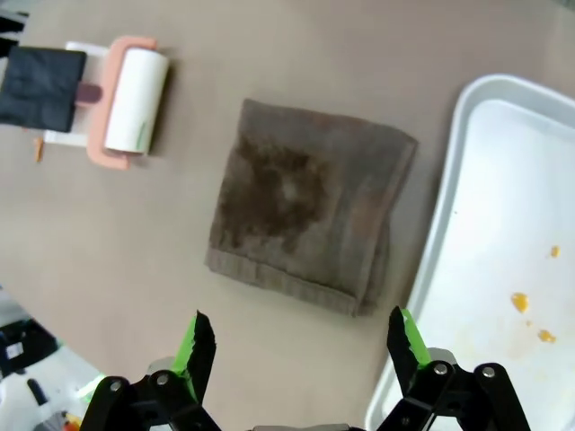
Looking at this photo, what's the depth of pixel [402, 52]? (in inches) roughly 9.8 inches
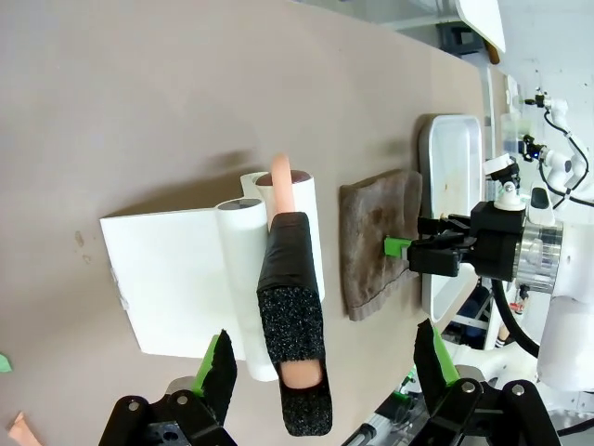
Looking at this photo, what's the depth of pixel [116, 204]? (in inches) roughly 7.9 inches
